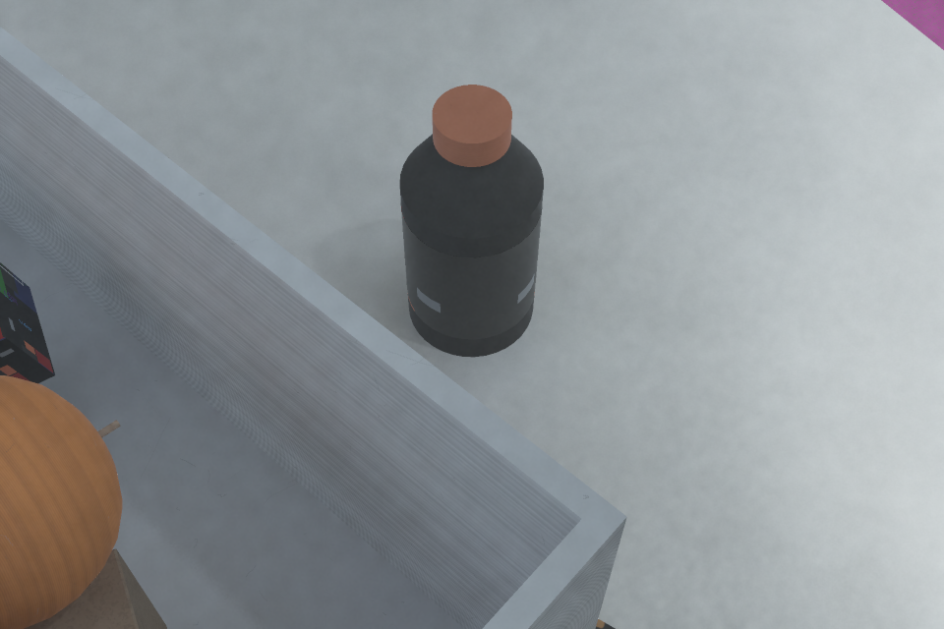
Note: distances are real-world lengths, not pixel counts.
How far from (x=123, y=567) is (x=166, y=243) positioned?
0.358 ft

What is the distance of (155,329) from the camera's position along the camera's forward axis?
1.587ft

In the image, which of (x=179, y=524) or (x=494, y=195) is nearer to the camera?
(x=494, y=195)

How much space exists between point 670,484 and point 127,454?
9.03 inches

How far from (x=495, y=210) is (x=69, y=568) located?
0.20m

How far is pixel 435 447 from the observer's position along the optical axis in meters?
0.34

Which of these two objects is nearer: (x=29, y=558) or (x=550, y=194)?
(x=29, y=558)

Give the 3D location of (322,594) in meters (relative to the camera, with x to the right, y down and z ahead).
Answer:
(-0.059, 0.110, 0.456)

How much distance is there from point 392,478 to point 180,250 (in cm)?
10.4

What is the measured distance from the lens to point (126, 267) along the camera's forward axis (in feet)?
1.48

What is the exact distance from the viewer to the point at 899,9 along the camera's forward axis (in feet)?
5.74

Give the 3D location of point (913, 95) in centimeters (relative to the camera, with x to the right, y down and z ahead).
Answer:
(23.4, -11.6, 61.3)

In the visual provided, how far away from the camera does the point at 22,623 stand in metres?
0.34

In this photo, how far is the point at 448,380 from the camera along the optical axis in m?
0.32

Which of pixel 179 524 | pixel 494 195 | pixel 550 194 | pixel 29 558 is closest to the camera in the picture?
pixel 29 558

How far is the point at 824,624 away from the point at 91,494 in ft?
0.93

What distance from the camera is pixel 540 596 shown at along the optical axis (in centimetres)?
28.3

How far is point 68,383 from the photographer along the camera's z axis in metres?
0.51

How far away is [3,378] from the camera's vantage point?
0.35m

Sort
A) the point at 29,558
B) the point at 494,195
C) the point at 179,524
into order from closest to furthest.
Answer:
the point at 29,558, the point at 494,195, the point at 179,524

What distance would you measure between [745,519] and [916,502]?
0.07 meters

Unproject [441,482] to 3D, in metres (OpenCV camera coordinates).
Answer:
(-0.009, 0.051, 0.353)

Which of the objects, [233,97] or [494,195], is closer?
[494,195]
